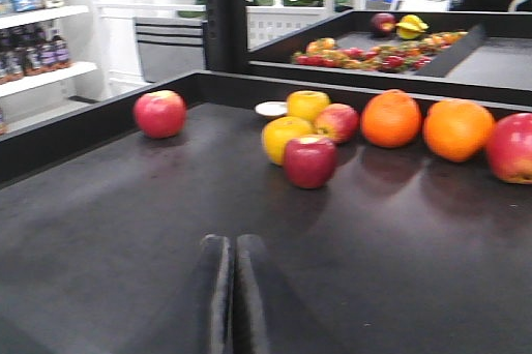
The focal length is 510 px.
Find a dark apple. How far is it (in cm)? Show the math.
Position in the image: (525, 147)
Endpoints: (525, 113), (525, 183)
Size in pixels = 183 - 113 = 70 px
True size ≈ 9.6 cm
Distance from the camera = focal length * true size / size in pixels = 510 * 9.6 / 70 = 69.9 cm
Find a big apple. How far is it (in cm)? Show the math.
Position in the image: (158, 111)
Endpoints: (134, 114), (185, 114)
Size in pixels = 185 - 134 = 51 px
True size ≈ 9.6 cm
Distance from the camera = focal length * true size / size in pixels = 510 * 9.6 / 51 = 96.0 cm
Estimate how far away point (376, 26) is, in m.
1.634
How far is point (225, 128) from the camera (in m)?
1.014
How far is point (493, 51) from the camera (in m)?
1.378
